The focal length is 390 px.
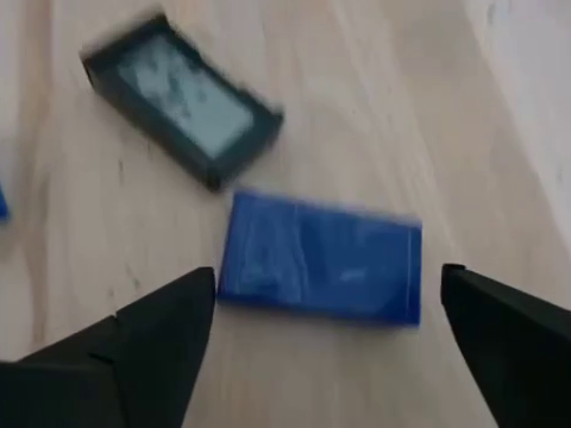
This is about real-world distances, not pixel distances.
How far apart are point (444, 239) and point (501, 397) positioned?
0.07m

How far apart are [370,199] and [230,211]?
0.05 metres

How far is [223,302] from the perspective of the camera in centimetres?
12.3

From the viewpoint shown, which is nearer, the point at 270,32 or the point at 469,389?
the point at 469,389

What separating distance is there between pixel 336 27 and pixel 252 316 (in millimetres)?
133

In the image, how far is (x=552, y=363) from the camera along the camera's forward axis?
0.07 meters

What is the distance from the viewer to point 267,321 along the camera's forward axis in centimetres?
12.3

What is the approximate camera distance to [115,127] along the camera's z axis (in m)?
0.14

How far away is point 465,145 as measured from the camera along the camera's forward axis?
0.536 feet

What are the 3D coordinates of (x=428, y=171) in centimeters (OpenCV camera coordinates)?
(5.8, -1.7, 15.5)

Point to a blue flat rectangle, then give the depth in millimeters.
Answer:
[319,257], 119 millimeters

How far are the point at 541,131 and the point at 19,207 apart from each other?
21.4 centimetres

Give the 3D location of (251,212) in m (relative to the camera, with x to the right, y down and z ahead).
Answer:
(-0.011, -0.001, 0.121)

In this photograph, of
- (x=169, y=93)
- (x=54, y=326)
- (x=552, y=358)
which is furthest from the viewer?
(x=169, y=93)

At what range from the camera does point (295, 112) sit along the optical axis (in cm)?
15.4

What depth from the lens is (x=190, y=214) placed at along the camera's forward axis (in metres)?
0.13

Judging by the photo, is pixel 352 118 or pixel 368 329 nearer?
pixel 368 329

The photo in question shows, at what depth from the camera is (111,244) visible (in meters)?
0.12
